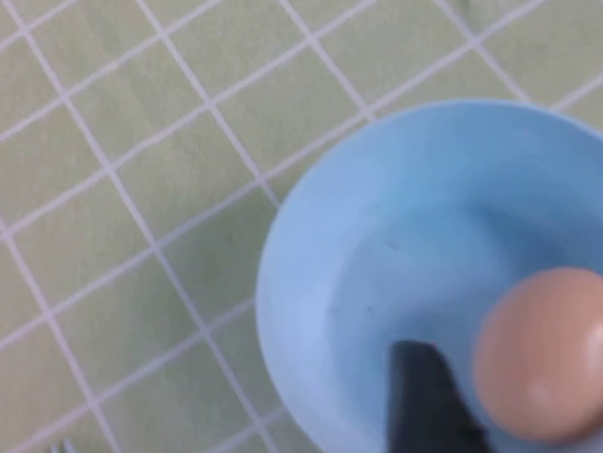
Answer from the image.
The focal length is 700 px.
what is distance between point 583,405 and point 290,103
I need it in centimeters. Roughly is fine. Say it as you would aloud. Seventeen centimetres.
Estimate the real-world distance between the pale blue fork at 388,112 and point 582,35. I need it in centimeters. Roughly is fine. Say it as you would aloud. Not visible.
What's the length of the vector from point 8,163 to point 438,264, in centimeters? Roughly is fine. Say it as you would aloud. Nineteen centimetres.
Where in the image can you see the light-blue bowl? 380,228
